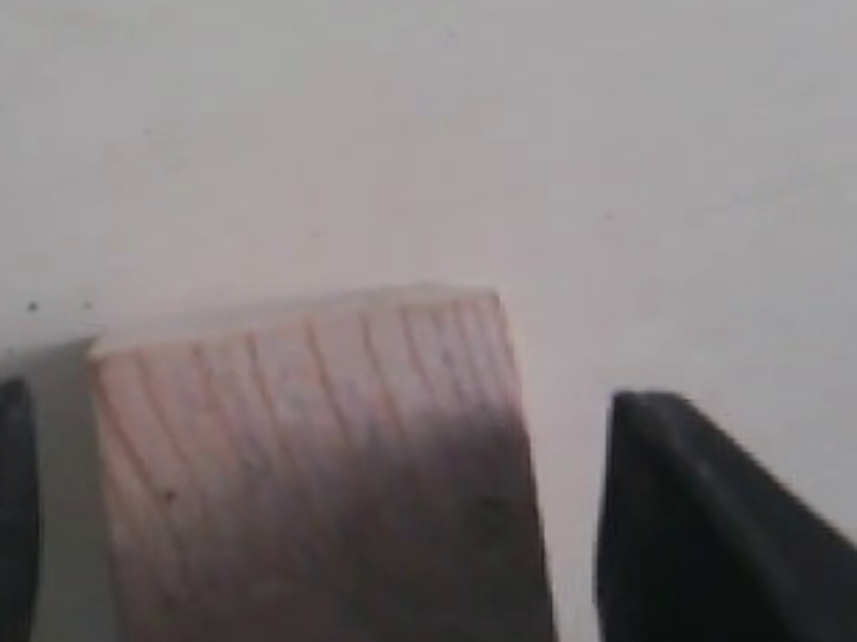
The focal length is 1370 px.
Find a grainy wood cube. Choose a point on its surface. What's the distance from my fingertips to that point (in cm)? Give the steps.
Where the fingertips would meet: pixel (341, 488), depth ~ 12.0 cm
Grainy wood cube: pixel (322, 492), depth ~ 10.8 cm
Ahead = object depth - fingertip depth = 10.8 - 12.0 = -1.2 cm
Right of the fingertips ~ -0.2 cm
Down from the fingertips ~ -0.3 cm
Straight-line distance = sqrt(ahead**2 + right**2 + down**2) = sqrt((-1.2)**2 + (-0.2)**2 + (-0.3)**2) = 1.3 cm
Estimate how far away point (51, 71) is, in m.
0.164
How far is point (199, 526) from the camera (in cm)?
10.6
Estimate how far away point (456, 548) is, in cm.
10.9
